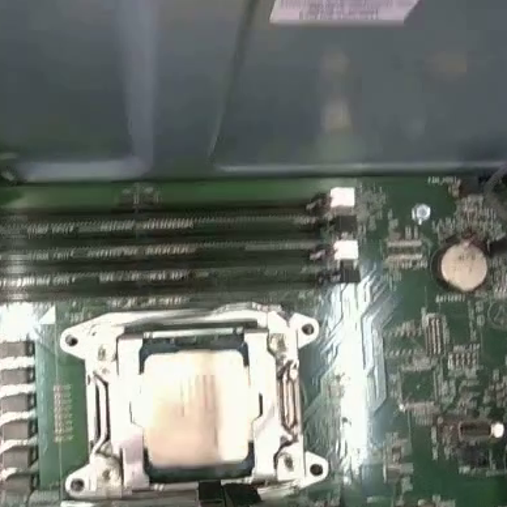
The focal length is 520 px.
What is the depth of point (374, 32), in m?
0.12
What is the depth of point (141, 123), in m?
0.16
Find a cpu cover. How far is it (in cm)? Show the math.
Pixel: (282, 397)
Opposite edges: (189, 314), (196, 480)
Size in the image = √((196 - 189)² + (480 - 314)²) = 166 px
True size ≈ 6.4 cm
Distance = focal length × true size / size in the image = 520 × 6.4 / 166 = 20.0 cm
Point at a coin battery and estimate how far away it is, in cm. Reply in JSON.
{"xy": [456, 263], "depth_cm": 21.1}
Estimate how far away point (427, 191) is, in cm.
21.9
